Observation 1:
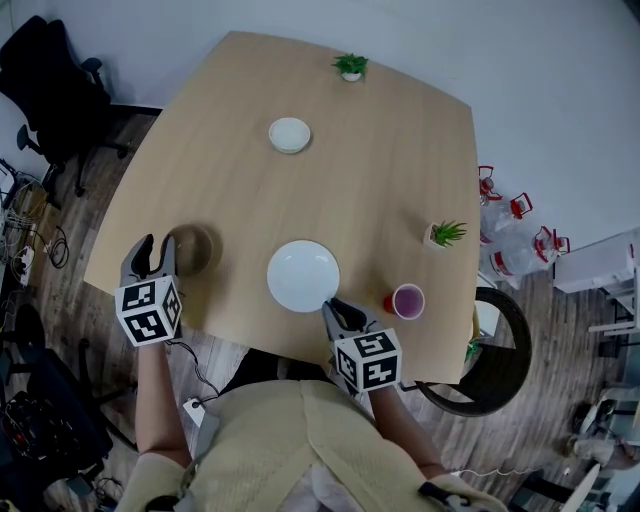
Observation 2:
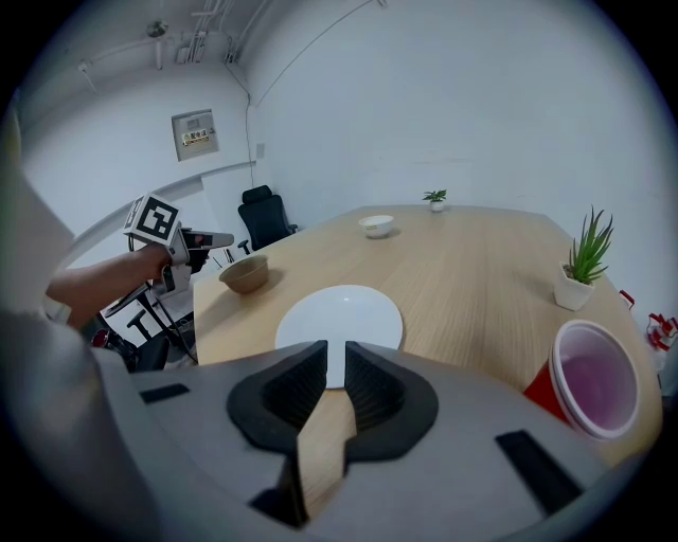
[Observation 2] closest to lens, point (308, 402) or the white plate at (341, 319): Point (308, 402)
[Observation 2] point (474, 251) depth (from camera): 27.7 centimeters
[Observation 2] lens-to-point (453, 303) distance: 18.3 centimeters
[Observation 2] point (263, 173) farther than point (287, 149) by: 39.4 centimeters
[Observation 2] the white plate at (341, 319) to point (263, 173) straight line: 212.3 centimeters
